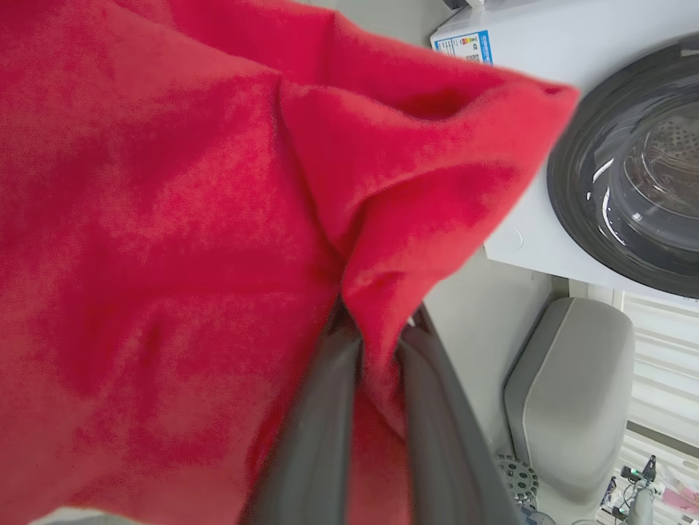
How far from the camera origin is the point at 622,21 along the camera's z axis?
1.378ft

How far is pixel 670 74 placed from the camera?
1.390 feet

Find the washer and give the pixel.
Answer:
[694, 168]

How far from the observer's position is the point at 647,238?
1.894 feet

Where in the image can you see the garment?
(127,219)

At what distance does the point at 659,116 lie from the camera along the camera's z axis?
0.47 meters

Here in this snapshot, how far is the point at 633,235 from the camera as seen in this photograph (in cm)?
58.2

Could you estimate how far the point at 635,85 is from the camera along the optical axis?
1.501ft
